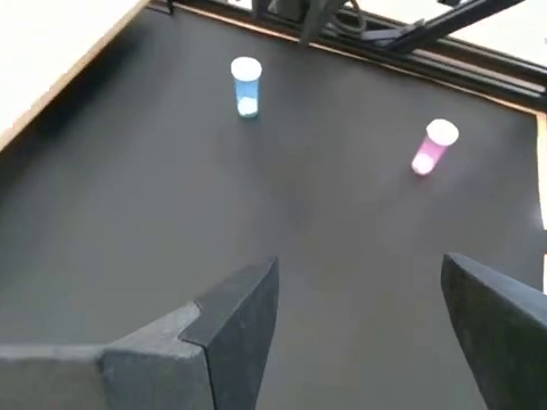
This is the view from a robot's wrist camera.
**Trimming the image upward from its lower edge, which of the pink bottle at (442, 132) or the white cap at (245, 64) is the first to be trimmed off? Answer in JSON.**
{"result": "the pink bottle"}

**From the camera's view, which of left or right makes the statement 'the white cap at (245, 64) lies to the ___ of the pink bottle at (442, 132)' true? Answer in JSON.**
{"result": "left"}

